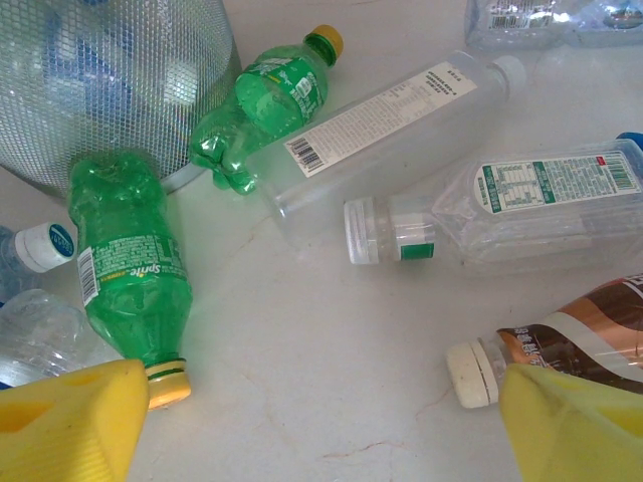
The depth of the spot at 412,17 is 38.4 cm.
The spot at 99,384 sits 7.7 cm from the camera.
A straight line from the spot at 179,388 to the spot at 502,244 would be 19.2 cm long.
distance from the spot at 52,68 to the spot at 99,384 is roughly 20.6 cm
Of the spot at 52,68 and the spot at 141,133, the more distant from the viewpoint is the spot at 141,133.
distance from the spot at 412,17 to the spot at 243,378 is roughly 36.3 cm
